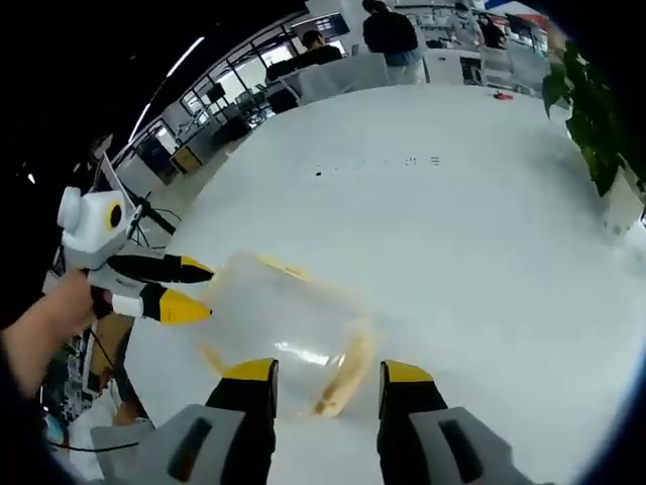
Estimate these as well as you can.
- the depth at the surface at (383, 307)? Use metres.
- 0.206 m
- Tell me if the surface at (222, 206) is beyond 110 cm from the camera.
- no
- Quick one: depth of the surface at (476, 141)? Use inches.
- 10.9 in
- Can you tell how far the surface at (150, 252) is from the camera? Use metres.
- 0.187 m
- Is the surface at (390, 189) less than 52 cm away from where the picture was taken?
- yes
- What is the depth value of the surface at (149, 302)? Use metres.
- 0.135 m
